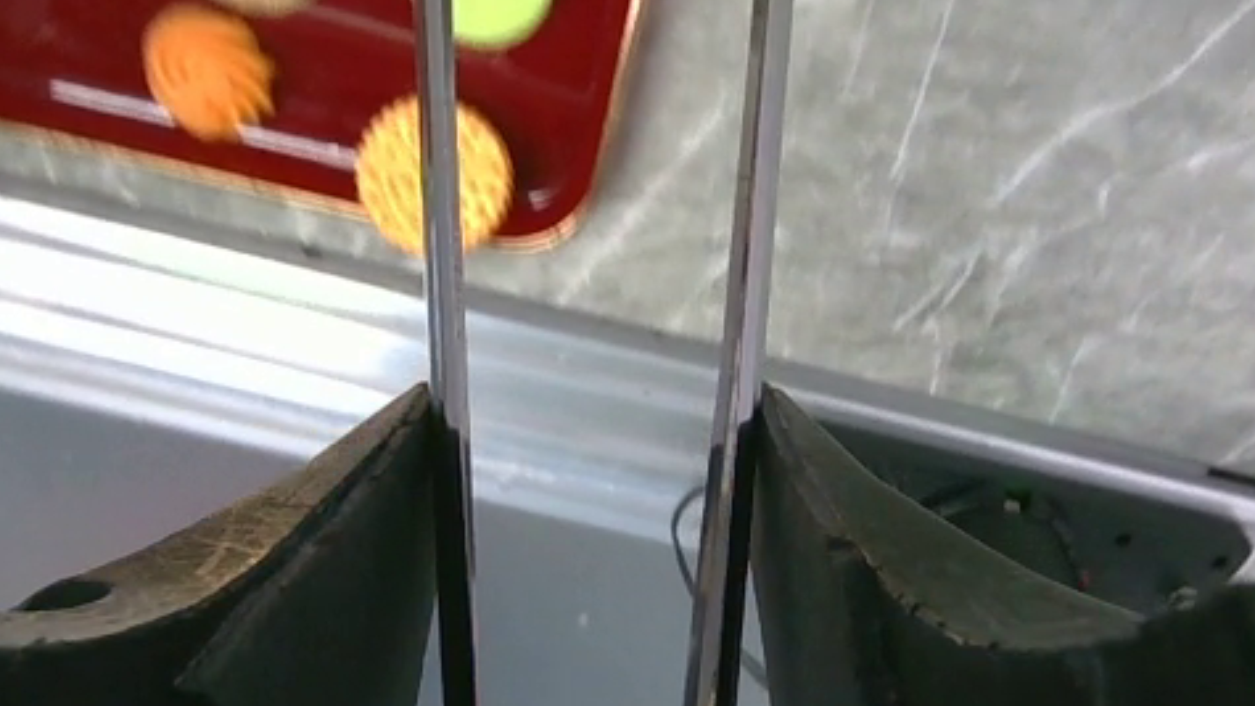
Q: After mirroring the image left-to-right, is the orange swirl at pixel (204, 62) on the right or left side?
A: right
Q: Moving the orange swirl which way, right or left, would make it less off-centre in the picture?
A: right
